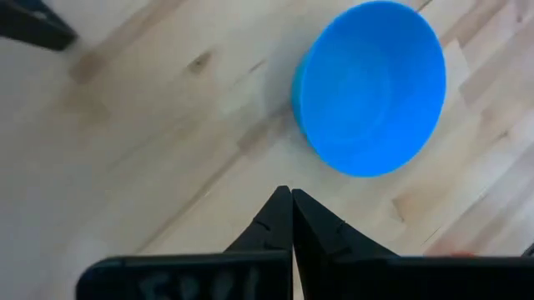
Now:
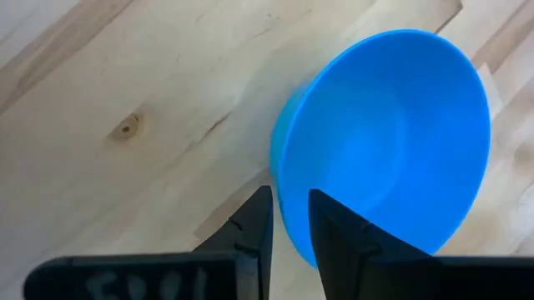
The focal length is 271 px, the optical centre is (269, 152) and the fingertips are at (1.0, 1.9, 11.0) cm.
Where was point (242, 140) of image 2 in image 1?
[272, 79]
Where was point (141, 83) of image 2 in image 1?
[210, 33]
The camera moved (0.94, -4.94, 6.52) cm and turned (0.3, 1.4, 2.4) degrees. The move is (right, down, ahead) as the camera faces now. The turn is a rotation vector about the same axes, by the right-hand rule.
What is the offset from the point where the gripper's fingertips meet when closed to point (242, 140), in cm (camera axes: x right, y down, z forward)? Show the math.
Same point in image 1: (272, 79)
Lens distortion: small
With the camera's turn undone = (272, 79) rotated by (-0.3, -1.4, -2.4) degrees = (262, 81)
Disparity in y = 81 − 140 = -59 px
Pixels from centre = 81 − 152 = -71 px
Depth = (focal length × move down − pixels from centre × move ahead) ÷ disparity = (271 × (-4.94) − (-71) × 6.52) ÷ (-59) = (-1338.74 − (-462.92)) ÷ (-59) = -875.82 ÷ (-59) = 14.8 cm
Right of the camera = (x − centre x) × depth ÷ focal length = (242 − 269) × 14.8 ÷ 271 = -1.5 cm
Down from the camera = (y − centre y) × depth ÷ focal length = (140 − 152) × 14.8 ÷ 271 = -0.7 cm
From the fingertips = (right, down, depth) − fingertips = (-1.5, -0.7, 14.8) − (1.0, 1.9, 11.0) = (-2.5, -2.6, 3.8) cm
Between the fingers? no
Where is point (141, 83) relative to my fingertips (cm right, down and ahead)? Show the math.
Same point in image 1: (210, 33)
Lens distortion: small
With the camera's turn undone = (210, 33) rotated by (-0.3, -1.4, -2.4) degrees = (198, 37)
Disparity in x = 198 − 141 = 57 px
Pixels from centre = 198 − 269 = -71 px
Depth = (focal length × move right − pixels from centre × move ahead) ÷ disparity = (271 × 0.94 − (-71) × 6.52) ÷ 57 = (254.74 − (-462.92)) ÷ 57 = 717.66 ÷ 57 = 12.6 cm
Right of the camera = (x − centre x) × depth ÷ focal length = (141 − 269) × 12.6 ÷ 271 = -6.0 cm
Down from the camera = (y − centre y) × depth ÷ focal length = (83 − 152) × 12.6 ÷ 271 = -3.2 cm
From the fingertips = (right, down, depth) − fingertips = (-6.0, -3.2, 12.6) − (1.0, 1.9, 11.0) = (-7.0, -5.1, 1.6) cm
Between the fingers? no
